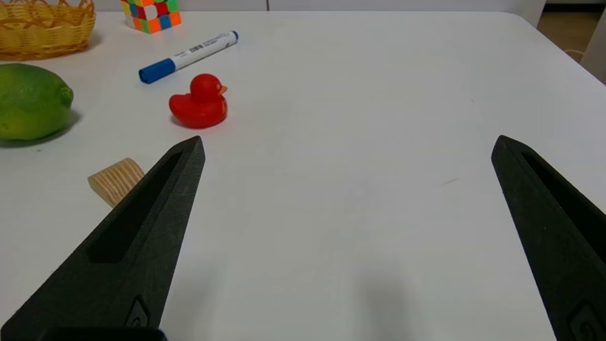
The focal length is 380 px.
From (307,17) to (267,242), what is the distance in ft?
1.394

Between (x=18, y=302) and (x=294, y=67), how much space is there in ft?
1.091

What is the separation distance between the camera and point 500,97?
383mm

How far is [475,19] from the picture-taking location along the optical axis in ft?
1.806

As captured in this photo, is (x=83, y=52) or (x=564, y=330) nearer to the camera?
(x=564, y=330)

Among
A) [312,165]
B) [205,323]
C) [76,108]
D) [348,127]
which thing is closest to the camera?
[205,323]

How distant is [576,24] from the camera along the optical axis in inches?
87.43

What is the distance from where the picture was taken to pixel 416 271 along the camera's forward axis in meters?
0.228

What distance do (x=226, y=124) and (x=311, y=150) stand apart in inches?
3.49

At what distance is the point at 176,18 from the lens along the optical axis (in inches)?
22.04

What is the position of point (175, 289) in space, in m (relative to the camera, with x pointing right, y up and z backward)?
(-0.074, -0.069, -0.225)

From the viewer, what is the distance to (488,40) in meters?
0.490

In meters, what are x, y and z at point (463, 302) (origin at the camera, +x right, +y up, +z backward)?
(0.091, -0.075, -0.213)

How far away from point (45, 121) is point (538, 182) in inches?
14.40

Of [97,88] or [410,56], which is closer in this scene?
[97,88]

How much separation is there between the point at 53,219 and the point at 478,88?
15.87 inches

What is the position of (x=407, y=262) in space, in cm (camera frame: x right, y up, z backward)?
(6.5, -5.7, -23.4)

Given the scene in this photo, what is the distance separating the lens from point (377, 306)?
213mm

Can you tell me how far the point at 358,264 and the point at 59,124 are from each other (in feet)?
0.943

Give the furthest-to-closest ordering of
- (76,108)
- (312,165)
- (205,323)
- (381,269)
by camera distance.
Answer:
(76,108) > (312,165) > (381,269) > (205,323)

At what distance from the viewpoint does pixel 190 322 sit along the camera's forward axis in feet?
0.687

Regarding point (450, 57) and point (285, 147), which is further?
point (450, 57)

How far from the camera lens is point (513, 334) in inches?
7.76
